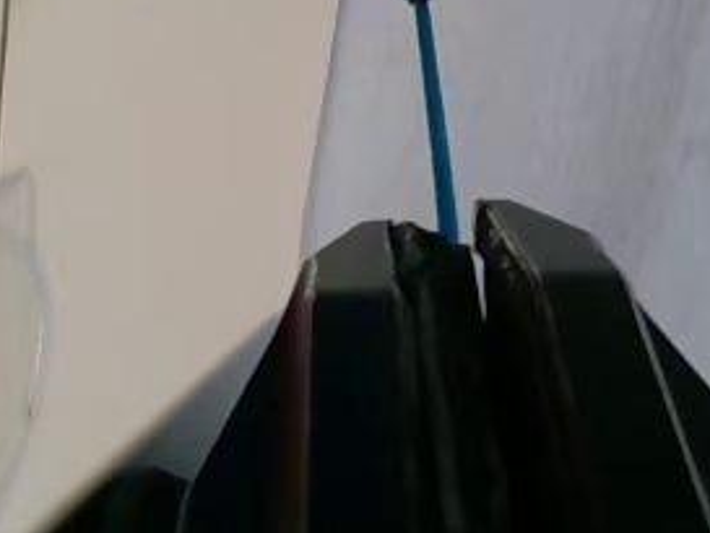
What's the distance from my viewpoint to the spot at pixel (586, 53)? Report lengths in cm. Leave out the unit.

67.2

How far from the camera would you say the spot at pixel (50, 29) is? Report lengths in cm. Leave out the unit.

36.9

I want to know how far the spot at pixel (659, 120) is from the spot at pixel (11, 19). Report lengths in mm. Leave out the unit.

458

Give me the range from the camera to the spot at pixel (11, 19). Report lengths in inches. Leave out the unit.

13.6

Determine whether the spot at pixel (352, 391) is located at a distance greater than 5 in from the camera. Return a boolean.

False

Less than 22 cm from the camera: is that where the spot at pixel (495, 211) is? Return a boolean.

True

